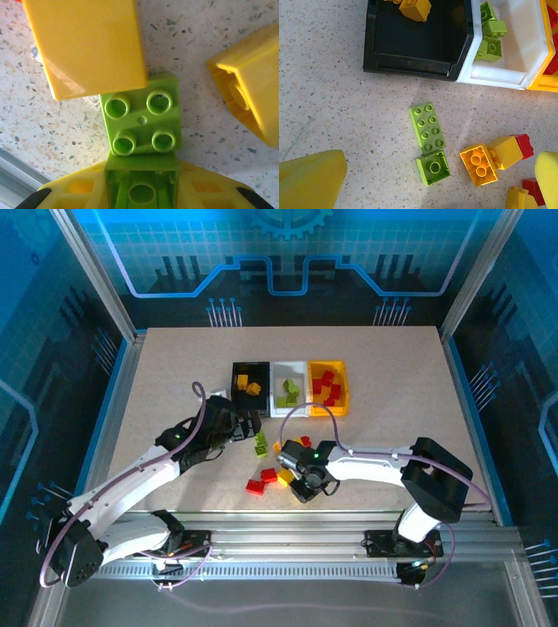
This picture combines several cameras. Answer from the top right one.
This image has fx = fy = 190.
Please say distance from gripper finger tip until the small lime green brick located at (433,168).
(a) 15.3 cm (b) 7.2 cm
(a)

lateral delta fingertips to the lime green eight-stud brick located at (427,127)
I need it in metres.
Left by 0.016 m

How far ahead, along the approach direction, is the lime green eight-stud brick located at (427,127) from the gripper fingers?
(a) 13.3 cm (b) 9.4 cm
(a)

